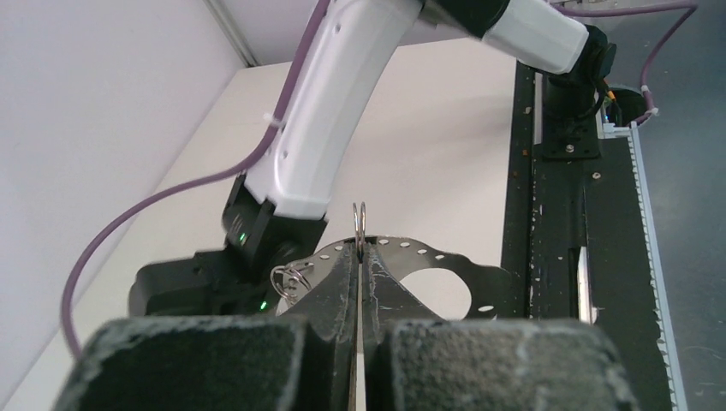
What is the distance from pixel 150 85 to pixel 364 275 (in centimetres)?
84.7

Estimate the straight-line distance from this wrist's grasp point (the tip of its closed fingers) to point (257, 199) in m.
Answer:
0.161

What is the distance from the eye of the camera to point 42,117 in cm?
60.0

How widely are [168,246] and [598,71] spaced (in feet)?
2.361

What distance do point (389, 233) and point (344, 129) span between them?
0.279 m

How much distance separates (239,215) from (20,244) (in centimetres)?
53.0

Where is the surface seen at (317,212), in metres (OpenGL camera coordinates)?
(-0.038, -0.005, -0.292)

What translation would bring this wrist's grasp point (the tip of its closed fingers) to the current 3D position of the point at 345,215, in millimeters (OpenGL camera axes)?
(-29, 5, -429)

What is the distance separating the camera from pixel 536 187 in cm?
49.4

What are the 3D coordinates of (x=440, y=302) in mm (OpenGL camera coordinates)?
(93, -117, -450)

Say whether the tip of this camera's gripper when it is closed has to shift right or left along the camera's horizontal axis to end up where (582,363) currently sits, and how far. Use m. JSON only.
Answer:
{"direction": "right", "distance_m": 0.020}

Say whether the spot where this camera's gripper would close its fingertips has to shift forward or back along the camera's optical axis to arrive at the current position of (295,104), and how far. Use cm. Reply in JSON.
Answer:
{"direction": "forward", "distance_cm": 11.3}

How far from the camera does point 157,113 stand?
0.789 meters

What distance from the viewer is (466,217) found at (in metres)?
0.509

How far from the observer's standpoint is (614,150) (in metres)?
0.488

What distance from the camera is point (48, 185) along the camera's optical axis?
0.612 meters

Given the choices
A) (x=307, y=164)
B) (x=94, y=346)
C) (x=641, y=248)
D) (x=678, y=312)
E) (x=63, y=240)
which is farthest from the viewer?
(x=63, y=240)

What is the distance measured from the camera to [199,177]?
2.492ft

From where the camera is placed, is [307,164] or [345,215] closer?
[307,164]

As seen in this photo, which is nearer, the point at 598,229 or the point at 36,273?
the point at 598,229

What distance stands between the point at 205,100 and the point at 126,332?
99.2 cm

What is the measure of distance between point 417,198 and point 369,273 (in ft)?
1.484

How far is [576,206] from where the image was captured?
46.1cm

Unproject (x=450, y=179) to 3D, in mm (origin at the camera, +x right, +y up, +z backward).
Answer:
(129, 42, -555)

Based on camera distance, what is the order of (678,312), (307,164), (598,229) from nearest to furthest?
(307,164), (678,312), (598,229)

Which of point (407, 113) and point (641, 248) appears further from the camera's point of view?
point (407, 113)

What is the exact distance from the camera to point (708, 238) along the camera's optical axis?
392 mm
